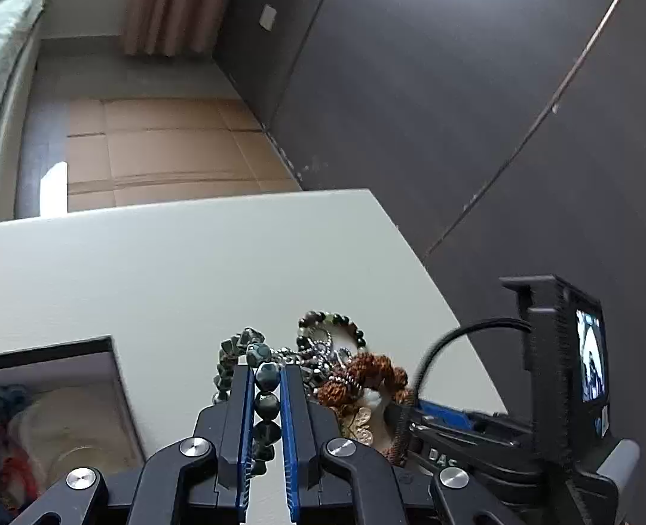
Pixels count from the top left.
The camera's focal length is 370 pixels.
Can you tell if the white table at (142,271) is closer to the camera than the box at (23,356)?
no
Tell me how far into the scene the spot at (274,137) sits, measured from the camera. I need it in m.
approximately 1.219 metres
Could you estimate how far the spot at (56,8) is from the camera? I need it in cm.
approximately 93.7 centimetres
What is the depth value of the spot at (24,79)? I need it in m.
approximately 0.659 metres
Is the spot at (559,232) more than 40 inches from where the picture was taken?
no
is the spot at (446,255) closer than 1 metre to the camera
yes
